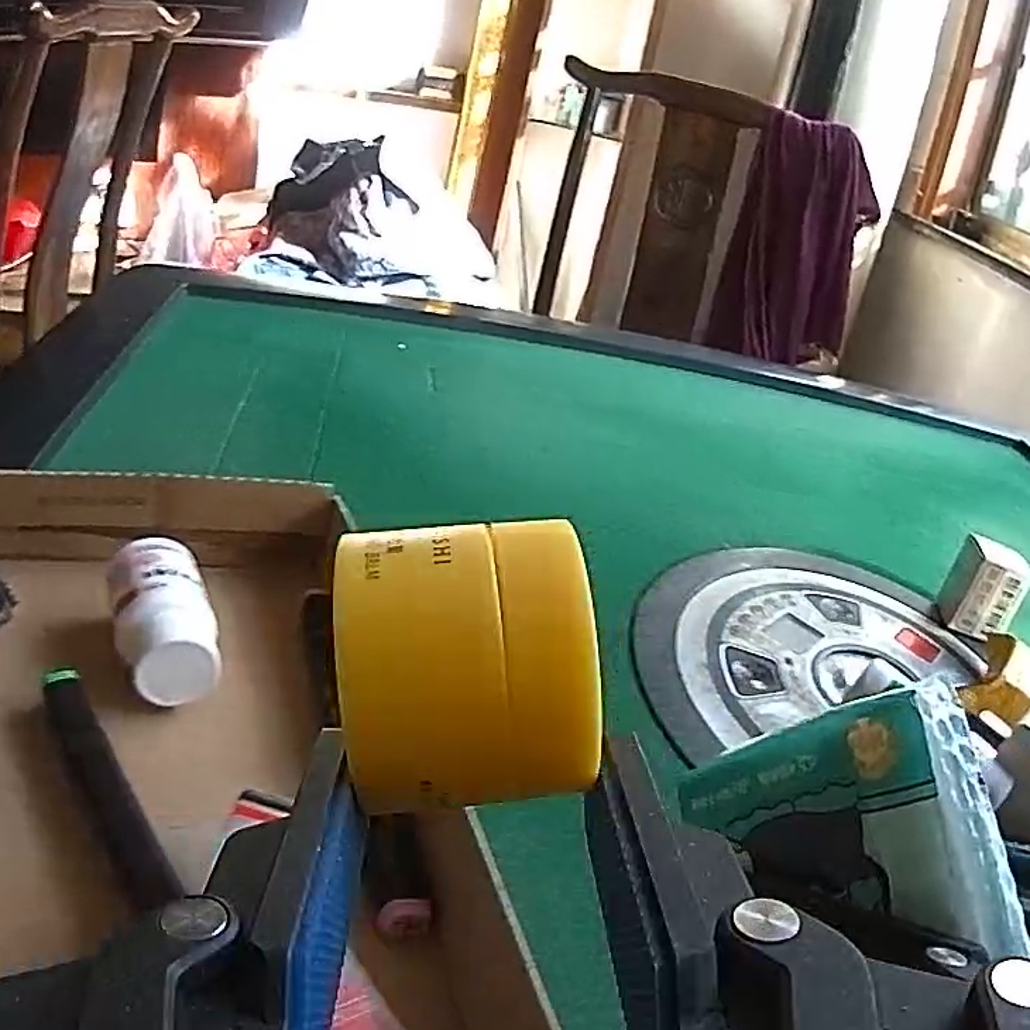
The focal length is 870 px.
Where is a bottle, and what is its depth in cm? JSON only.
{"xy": [161, 620], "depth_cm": 25.3}
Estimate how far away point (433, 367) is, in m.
0.585
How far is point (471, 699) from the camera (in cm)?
10.0
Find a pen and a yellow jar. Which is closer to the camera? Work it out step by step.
Pen: at (110, 789), depth ≈ 21.6 cm
Yellow jar: at (470, 662), depth ≈ 10.0 cm
Compare the depths: 10.0 < 21.6
Answer: yellow jar
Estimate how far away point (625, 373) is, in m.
0.656
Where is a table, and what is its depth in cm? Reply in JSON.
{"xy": [552, 449], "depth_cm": 50.7}
